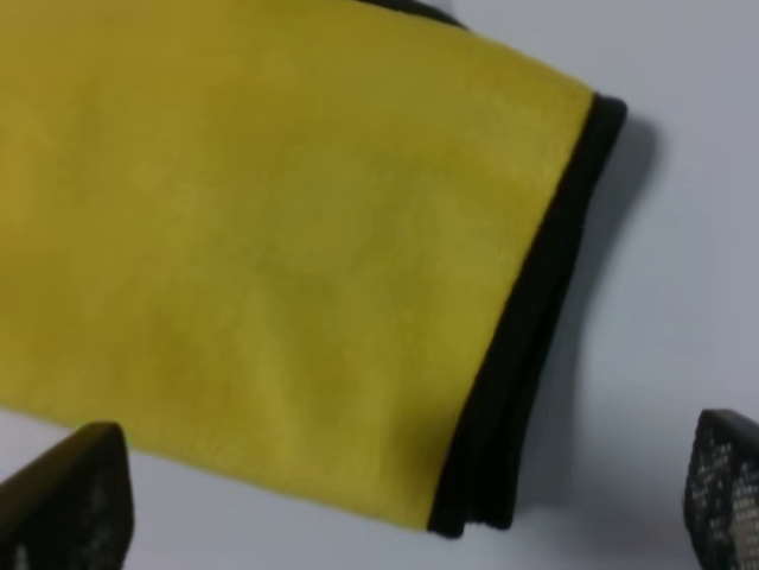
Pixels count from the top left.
how much left or right till im lined up with the towel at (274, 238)
a. right: 3.2cm
b. left: 3.2cm
b

Depth to the towel, please.
a. 11.9cm
b. 19.5cm
c. 31.9cm
b

